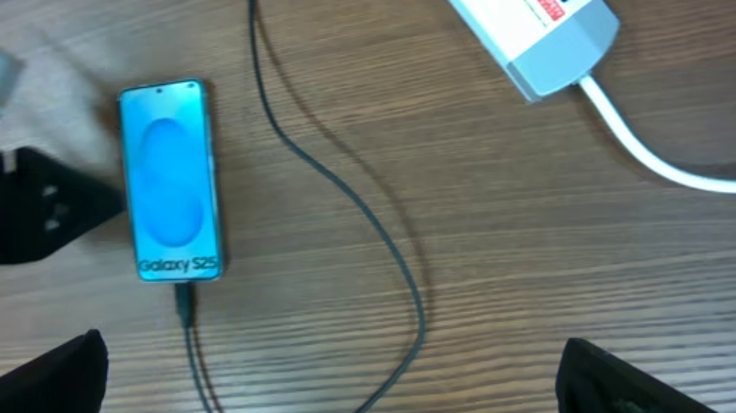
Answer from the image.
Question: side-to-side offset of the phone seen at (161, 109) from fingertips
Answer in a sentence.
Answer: The left/right displacement of the phone seen at (161, 109) relative to the tool tip is 0.126 meters left.

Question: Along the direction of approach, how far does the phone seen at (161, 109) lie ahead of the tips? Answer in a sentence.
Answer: The along-axis distance from the fingertips to the phone seen at (161, 109) works out to 0.261 meters.

